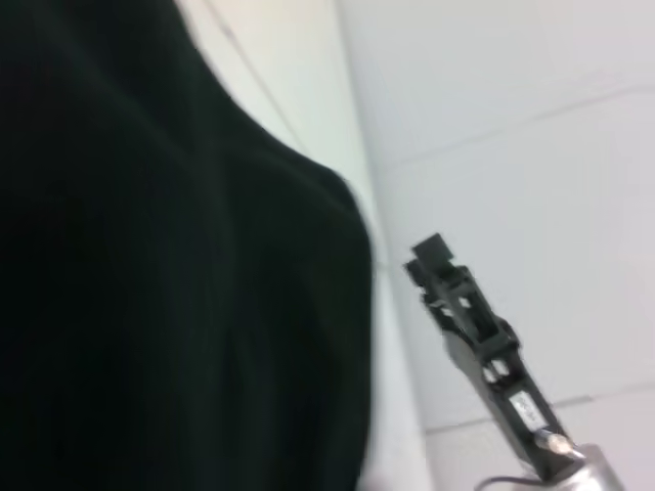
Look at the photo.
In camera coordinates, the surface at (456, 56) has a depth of 873 millimeters.
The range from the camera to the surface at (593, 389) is 706 millimeters.
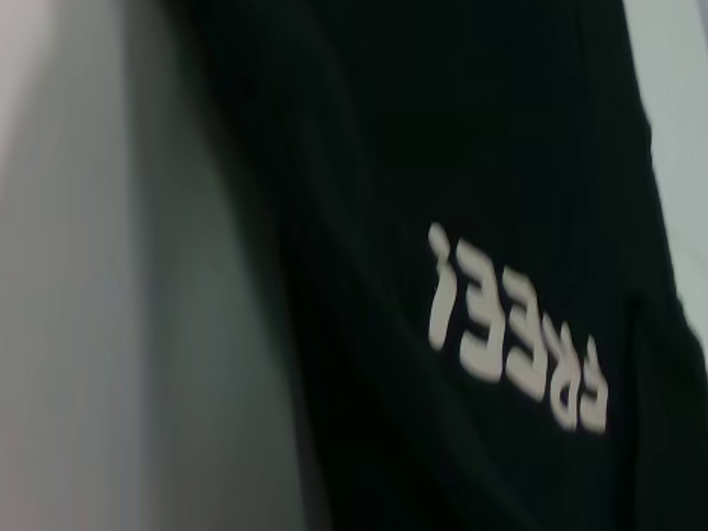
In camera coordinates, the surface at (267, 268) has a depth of 256 millimeters.
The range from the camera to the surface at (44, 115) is 206 millimeters.
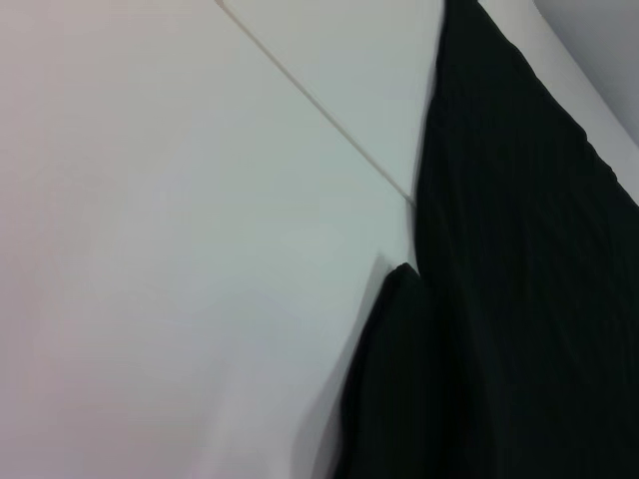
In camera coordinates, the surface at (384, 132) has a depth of 352 millimeters.
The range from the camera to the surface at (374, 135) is 343 millimeters.
